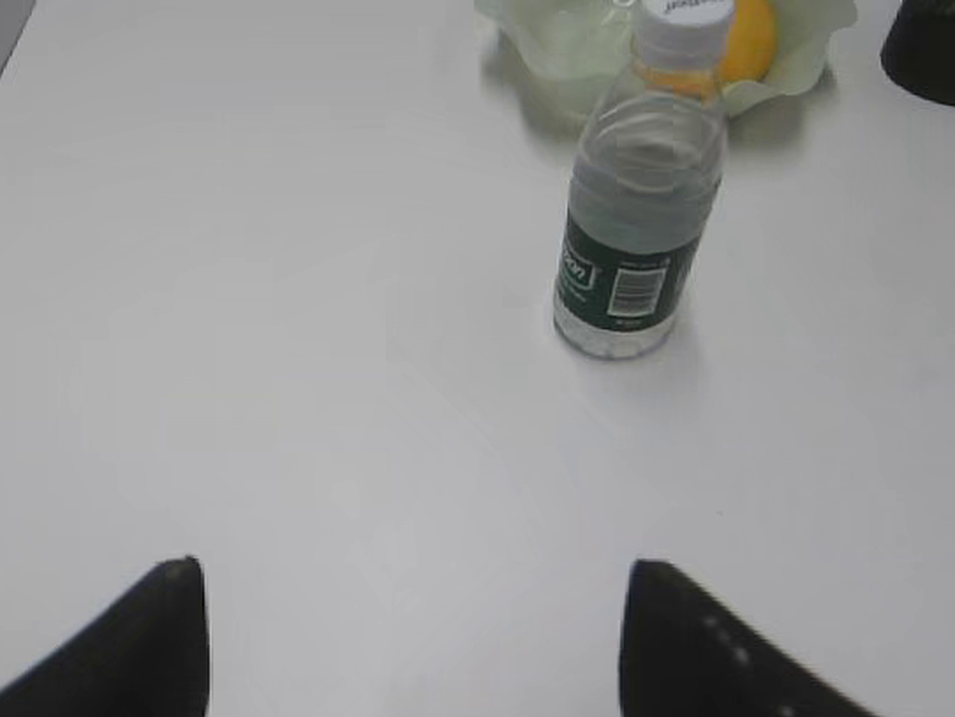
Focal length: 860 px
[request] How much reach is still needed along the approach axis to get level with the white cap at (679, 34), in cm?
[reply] 22.3 cm or so.
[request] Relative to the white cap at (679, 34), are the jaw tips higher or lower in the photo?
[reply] The jaw tips are lower in the photo.
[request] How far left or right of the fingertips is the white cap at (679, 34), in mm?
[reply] 94 mm right, roughly.
